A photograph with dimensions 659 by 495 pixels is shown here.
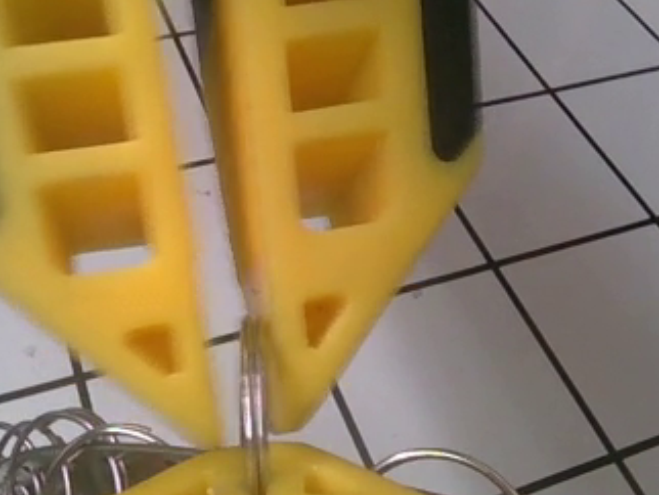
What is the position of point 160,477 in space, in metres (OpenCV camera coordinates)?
(-0.017, 0.023, 0.081)

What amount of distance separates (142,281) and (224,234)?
0.30 metres

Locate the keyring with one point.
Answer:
[254, 381]

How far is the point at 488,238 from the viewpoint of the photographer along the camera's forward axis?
1.345 ft

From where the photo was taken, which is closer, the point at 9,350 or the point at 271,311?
the point at 271,311

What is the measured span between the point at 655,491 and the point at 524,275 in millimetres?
108

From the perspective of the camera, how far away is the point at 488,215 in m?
0.42

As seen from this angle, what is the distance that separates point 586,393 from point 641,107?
8.02 inches

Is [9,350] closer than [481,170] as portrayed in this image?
Yes

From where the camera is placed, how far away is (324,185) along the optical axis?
9.6 centimetres

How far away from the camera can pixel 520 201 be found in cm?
42.9

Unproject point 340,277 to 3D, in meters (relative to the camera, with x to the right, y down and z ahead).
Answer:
(0.001, 0.003, 0.089)

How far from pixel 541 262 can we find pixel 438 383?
0.09 m

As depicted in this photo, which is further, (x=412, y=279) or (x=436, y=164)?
(x=412, y=279)

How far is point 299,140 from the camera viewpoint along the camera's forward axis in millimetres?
86

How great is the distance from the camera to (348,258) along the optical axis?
0.291 ft

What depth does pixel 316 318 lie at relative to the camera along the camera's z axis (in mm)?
91

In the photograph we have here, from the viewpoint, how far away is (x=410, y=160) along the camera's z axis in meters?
0.09
